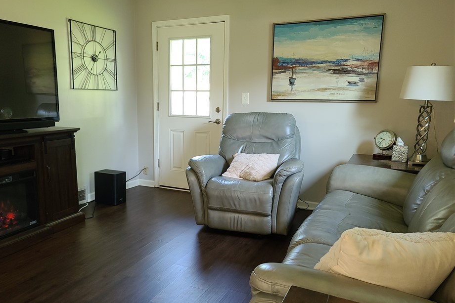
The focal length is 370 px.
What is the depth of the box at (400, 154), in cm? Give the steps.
Edges: (399, 145), (399, 162)
Physical span ≈ 14.6 cm
Span in the image = 162 - 145 = 17 px
Distance from the camera = focal length * physical span / span in the image = 370 * 14.6 / 17 = 317.8 cm
